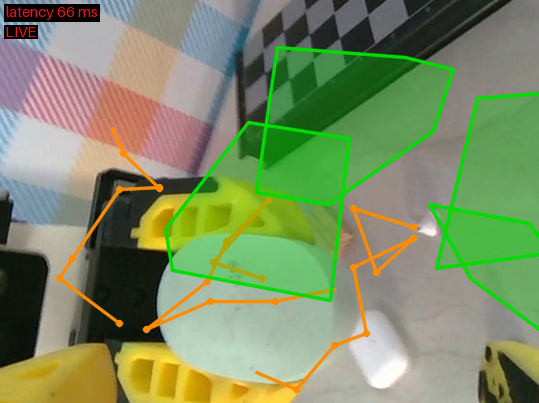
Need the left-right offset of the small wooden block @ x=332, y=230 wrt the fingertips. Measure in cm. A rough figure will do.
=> 4 cm right
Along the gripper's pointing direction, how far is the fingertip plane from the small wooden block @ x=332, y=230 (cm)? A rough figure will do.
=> 35 cm
